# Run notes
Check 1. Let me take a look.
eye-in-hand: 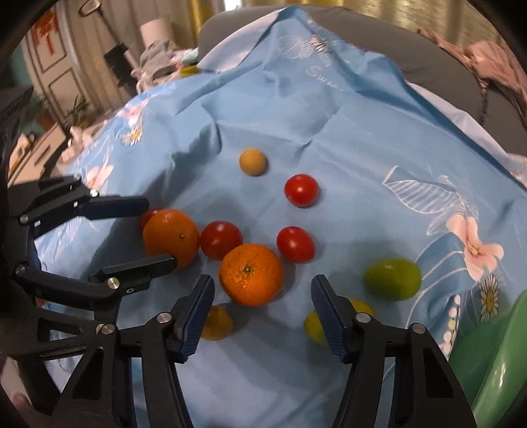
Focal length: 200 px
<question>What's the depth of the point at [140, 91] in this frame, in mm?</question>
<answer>461</answer>
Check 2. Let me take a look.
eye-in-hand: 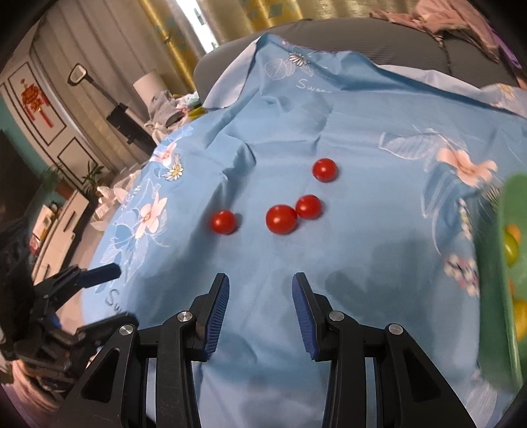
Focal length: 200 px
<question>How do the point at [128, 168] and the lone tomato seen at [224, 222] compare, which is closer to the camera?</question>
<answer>lone tomato seen at [224, 222]</answer>
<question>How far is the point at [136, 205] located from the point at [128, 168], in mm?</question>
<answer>1936</answer>
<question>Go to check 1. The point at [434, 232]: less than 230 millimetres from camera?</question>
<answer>Yes.</answer>
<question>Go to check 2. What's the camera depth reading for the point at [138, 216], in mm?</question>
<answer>332</answer>
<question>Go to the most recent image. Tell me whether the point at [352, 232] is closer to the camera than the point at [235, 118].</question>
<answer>Yes.</answer>
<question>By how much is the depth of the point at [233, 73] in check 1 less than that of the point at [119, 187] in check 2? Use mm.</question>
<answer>297</answer>
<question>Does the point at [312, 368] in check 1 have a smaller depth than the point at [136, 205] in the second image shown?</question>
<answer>Yes.</answer>
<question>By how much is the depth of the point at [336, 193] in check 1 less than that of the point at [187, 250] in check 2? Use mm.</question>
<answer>29</answer>
